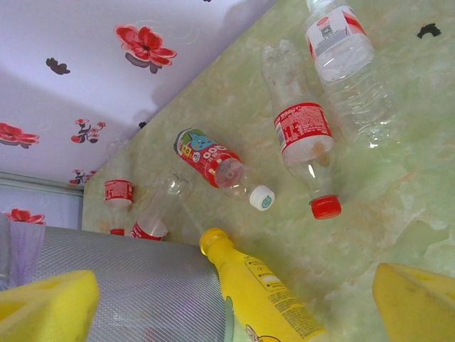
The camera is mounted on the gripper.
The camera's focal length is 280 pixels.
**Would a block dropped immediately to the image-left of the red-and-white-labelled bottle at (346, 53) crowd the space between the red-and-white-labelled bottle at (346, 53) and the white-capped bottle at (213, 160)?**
yes

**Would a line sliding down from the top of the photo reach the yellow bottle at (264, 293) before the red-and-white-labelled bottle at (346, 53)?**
no

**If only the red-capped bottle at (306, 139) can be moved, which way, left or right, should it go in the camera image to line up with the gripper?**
left

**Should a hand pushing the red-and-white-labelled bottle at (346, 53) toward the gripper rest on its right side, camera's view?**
yes

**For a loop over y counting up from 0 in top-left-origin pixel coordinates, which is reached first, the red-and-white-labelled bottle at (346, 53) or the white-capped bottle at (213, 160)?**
the red-and-white-labelled bottle

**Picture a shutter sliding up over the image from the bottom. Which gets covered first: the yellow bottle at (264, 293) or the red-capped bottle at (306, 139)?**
the yellow bottle

